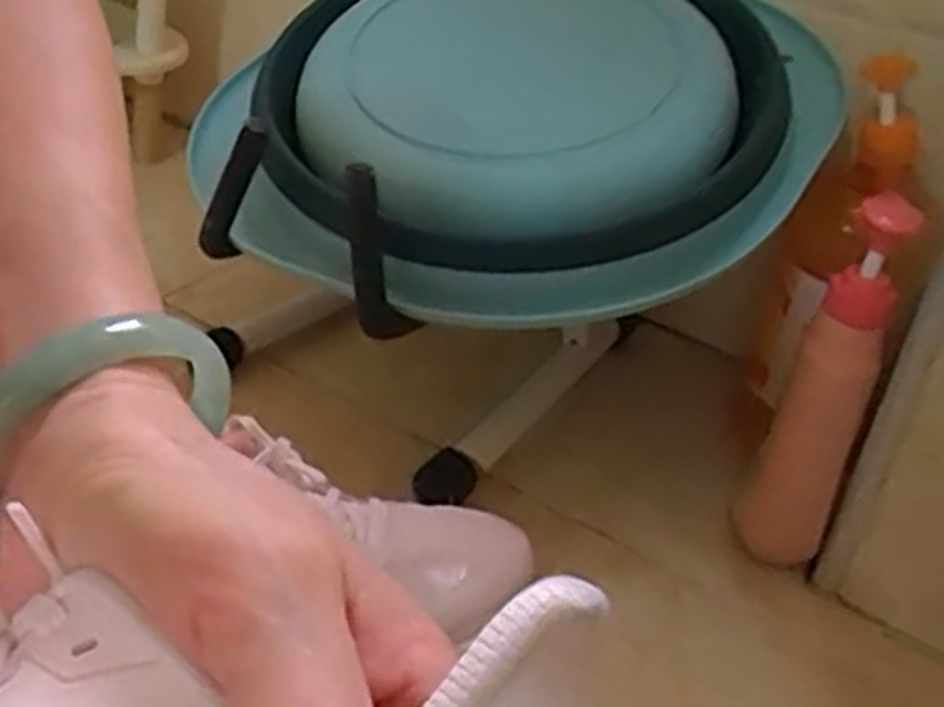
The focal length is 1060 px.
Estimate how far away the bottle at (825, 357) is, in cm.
62.6
